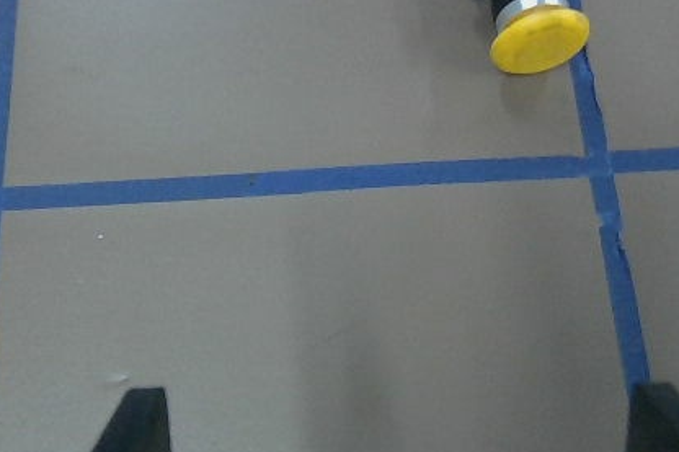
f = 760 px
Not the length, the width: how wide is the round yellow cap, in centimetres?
3.7
